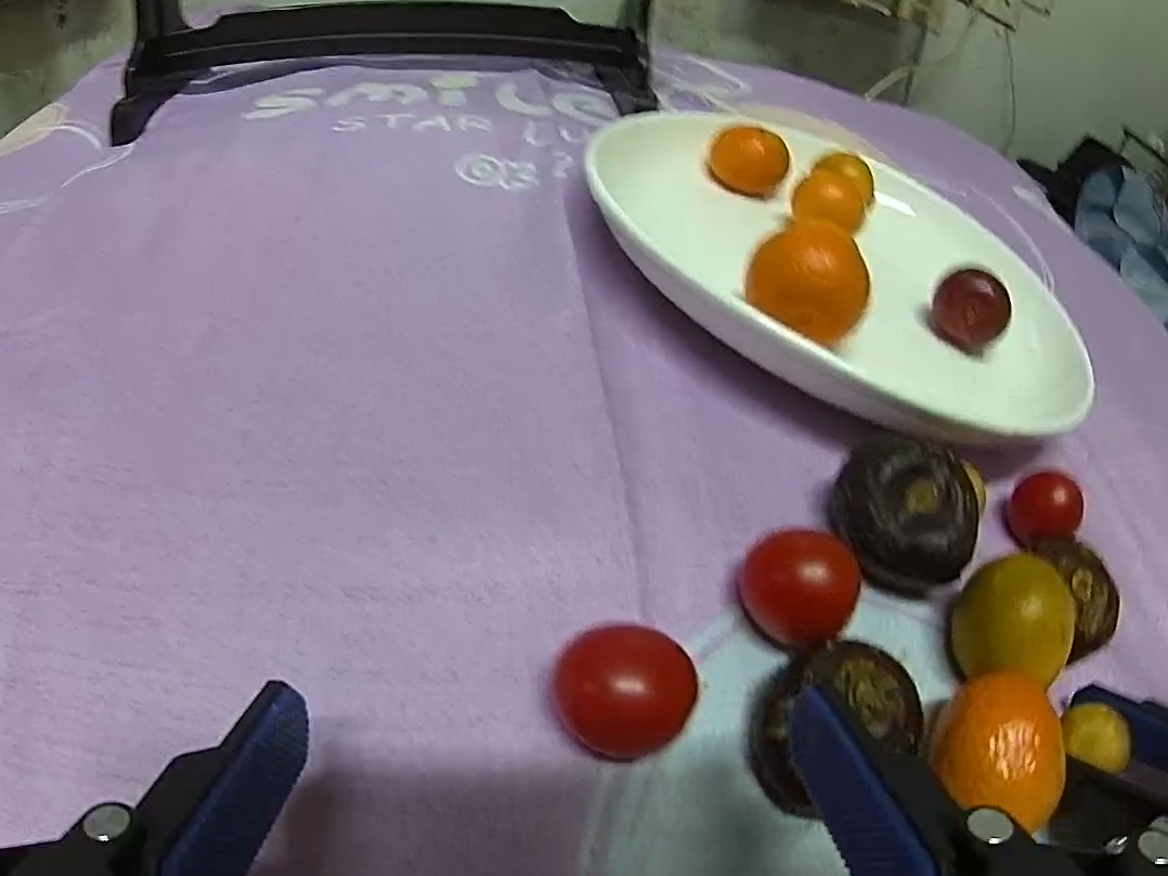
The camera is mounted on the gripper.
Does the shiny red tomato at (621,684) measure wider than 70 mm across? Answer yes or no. No
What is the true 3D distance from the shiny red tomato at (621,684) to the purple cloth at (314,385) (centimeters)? 12.8 cm
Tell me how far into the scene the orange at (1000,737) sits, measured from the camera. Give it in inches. 4.7 in
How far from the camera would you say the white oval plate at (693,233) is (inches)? 10.9 in
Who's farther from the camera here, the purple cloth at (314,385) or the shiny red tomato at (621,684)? The purple cloth
